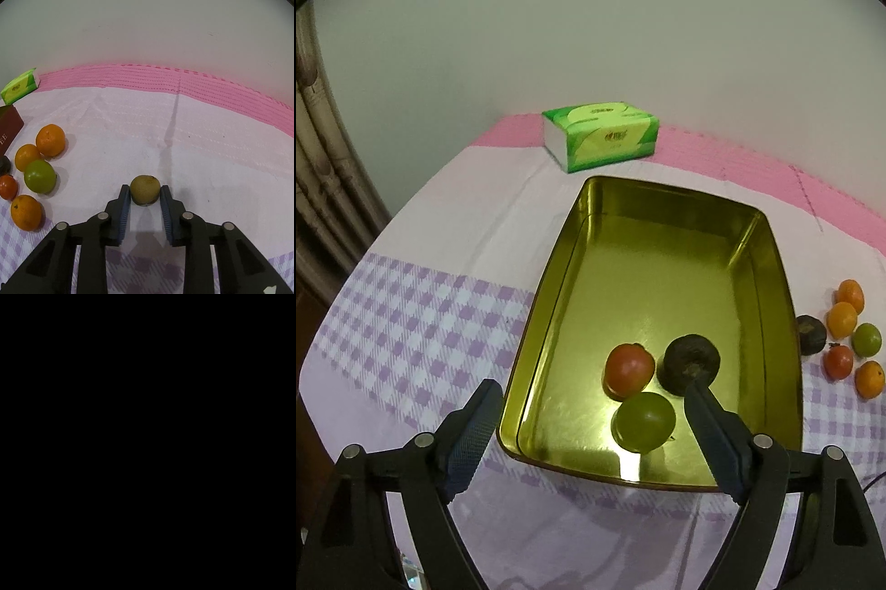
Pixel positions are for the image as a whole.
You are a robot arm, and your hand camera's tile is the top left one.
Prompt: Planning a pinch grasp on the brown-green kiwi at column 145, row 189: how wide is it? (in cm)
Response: 2.5 centimetres

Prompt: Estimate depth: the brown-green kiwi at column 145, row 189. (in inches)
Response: 4.3 inches

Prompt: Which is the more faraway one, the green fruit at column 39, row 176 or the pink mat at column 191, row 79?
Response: The pink mat

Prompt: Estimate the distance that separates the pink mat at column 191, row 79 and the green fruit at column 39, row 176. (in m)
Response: 0.332 metres

